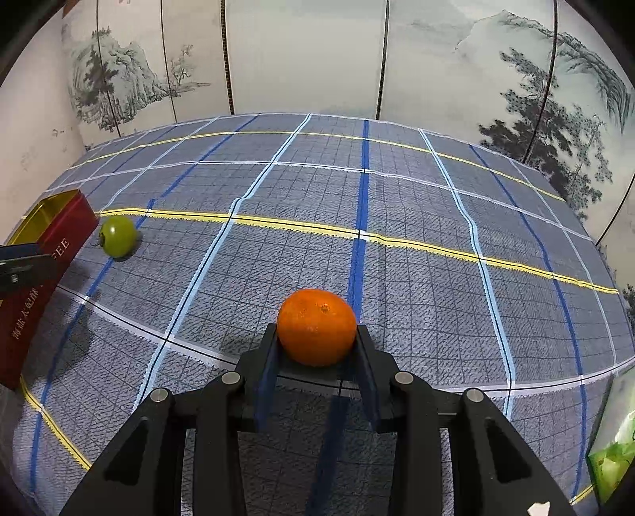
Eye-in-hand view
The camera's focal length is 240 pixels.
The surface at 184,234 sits 18.0cm from the camera.
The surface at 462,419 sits 5.7cm from the camera.
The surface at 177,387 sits 10.5cm from the camera.
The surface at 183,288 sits 14.7cm from the camera.
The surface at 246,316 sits 13.5cm from the camera.
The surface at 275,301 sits 14.2cm from the camera.
